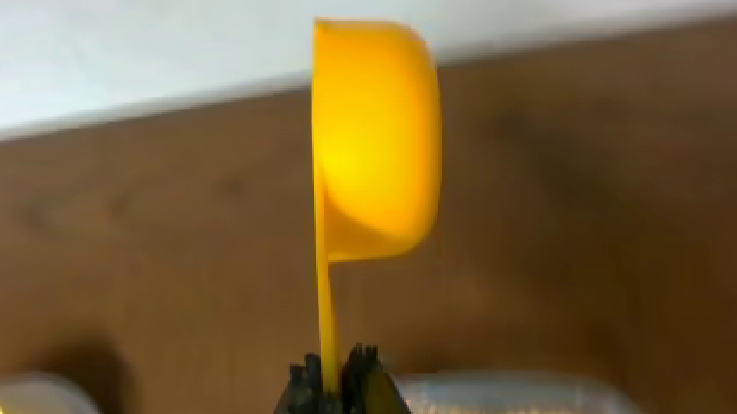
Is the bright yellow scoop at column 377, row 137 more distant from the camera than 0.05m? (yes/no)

yes

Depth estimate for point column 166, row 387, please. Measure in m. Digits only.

0.384

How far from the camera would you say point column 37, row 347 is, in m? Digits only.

0.419

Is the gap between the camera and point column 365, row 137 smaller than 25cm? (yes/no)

yes

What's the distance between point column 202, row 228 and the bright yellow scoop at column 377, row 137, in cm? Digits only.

36.8

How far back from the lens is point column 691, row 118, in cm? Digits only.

41.9

